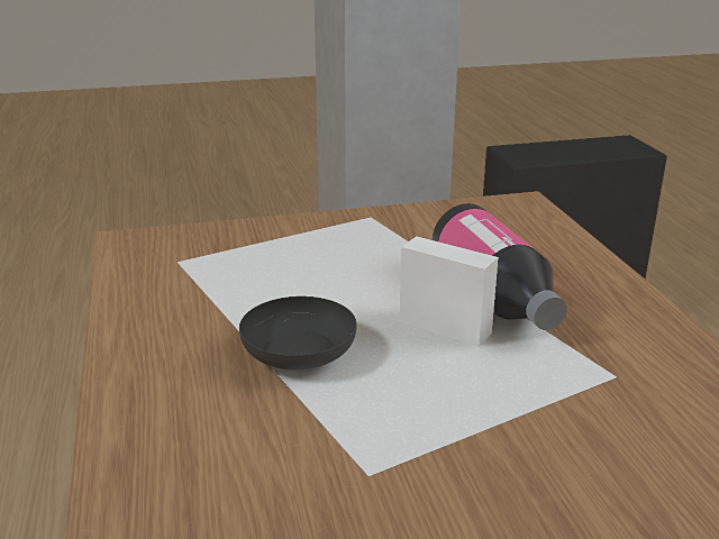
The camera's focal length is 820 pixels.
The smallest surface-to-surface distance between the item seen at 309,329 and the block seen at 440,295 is 5 cm.
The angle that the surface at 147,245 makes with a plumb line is 90°.
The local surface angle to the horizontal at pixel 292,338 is 0°.
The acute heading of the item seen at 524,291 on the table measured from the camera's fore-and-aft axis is 19°.
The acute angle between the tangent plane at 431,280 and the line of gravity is 0°.
